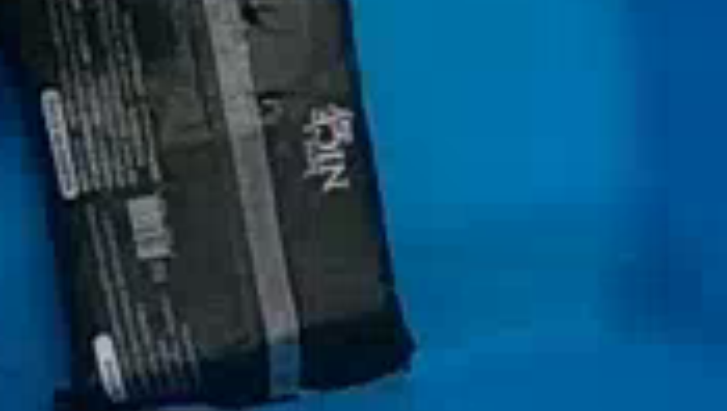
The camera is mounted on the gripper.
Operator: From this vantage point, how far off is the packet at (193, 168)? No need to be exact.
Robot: 22 centimeters.
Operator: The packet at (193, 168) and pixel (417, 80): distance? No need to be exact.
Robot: 7 centimeters.
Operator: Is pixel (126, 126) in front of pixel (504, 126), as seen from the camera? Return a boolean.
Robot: True
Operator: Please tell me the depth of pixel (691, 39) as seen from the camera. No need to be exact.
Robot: 25 centimeters.
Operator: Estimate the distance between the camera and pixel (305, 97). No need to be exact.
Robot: 23 centimeters.
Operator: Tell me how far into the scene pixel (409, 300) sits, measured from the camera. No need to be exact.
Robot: 27 centimeters.
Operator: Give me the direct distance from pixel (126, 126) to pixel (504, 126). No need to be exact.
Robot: 11 centimeters.
